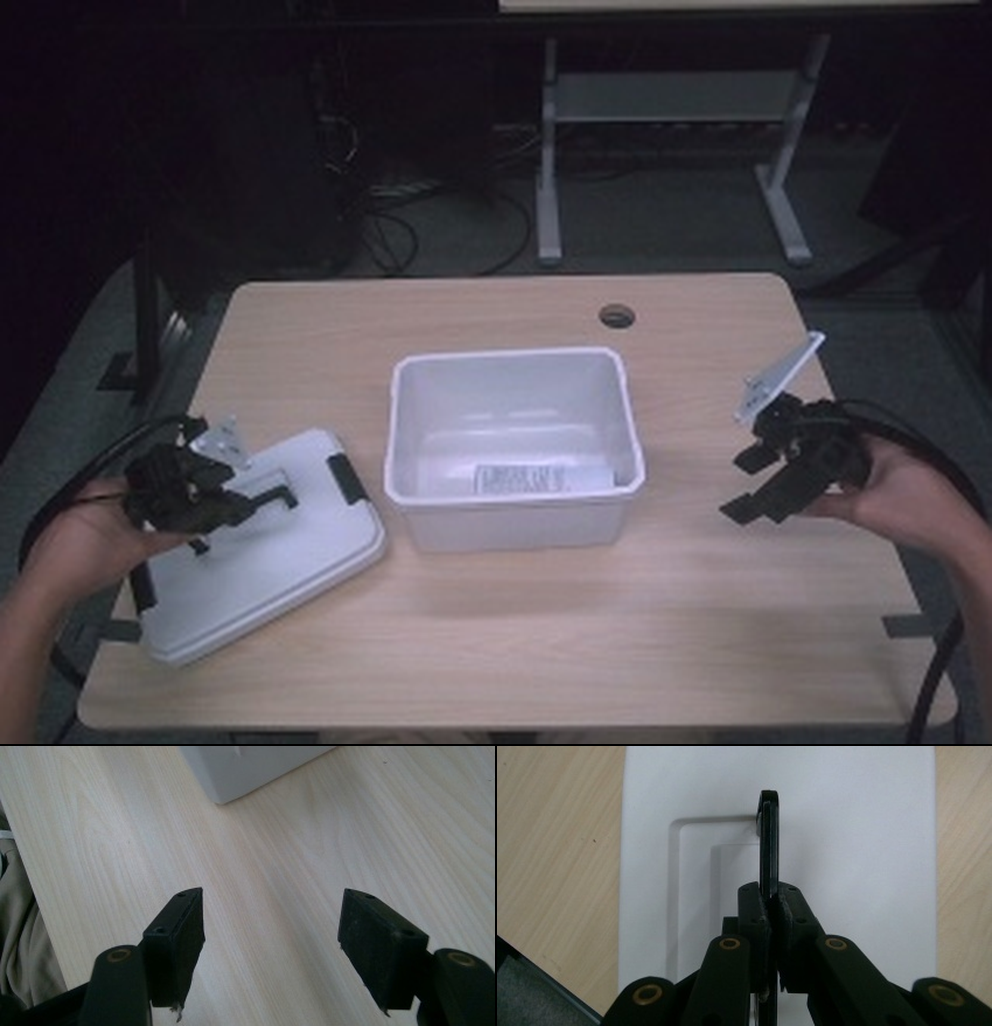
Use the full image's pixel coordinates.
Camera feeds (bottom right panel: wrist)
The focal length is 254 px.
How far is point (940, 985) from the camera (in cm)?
5.9
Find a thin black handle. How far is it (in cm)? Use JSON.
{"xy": [768, 842], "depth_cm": 10.2}
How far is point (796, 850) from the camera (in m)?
0.177
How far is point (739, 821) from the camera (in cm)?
18.4
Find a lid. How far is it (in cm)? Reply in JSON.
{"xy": [858, 851], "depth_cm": 17.1}
